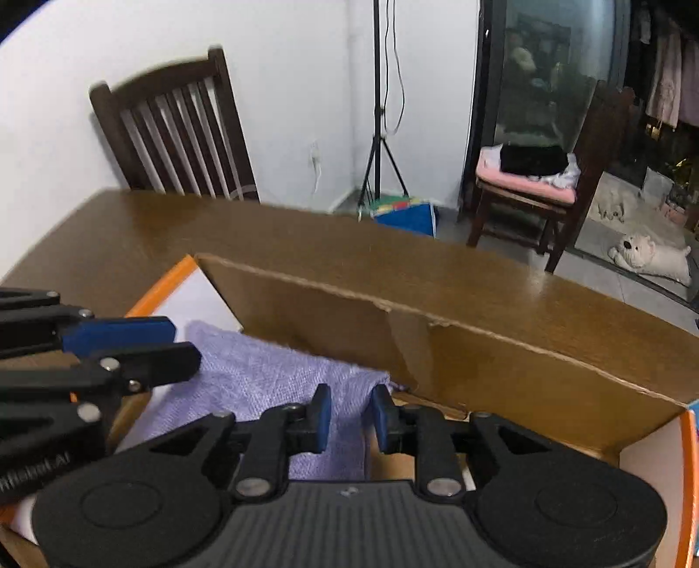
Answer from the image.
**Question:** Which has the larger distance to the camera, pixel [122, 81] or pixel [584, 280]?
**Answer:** Pixel [584, 280] is further.

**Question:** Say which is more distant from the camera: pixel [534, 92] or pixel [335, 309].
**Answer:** My answer is pixel [534, 92].

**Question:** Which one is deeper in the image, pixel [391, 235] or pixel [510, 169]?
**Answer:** Pixel [510, 169] is further.

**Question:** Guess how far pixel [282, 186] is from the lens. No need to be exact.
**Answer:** Depth: 116 cm.

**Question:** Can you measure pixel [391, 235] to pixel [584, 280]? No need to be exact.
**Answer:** About 157 cm.

